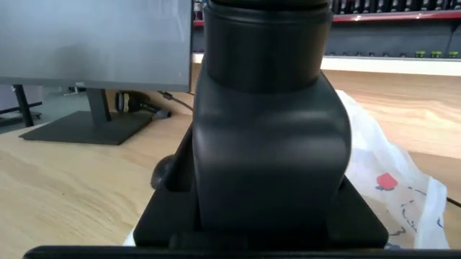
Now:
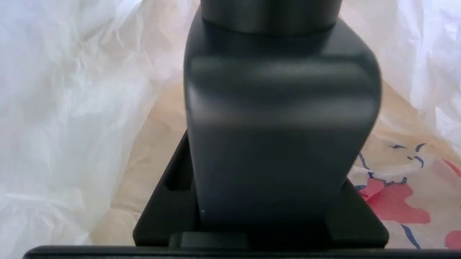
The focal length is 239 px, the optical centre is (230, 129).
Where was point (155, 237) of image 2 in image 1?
on the gripper
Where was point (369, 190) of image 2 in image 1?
hidden
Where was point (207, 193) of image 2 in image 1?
on the gripper
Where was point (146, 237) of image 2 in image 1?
on the gripper
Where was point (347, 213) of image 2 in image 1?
on the gripper
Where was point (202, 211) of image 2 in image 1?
on the gripper
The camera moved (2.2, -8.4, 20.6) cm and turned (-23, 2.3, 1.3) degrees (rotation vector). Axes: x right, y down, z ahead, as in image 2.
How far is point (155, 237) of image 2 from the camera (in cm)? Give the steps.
Same point in image 1: it moves with the camera, so can't triangulate
Depth by eye: about 6.5 cm
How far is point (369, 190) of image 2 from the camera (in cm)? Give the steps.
Same point in image 1: hidden, so can't triangulate
Depth by eye: about 14.0 cm
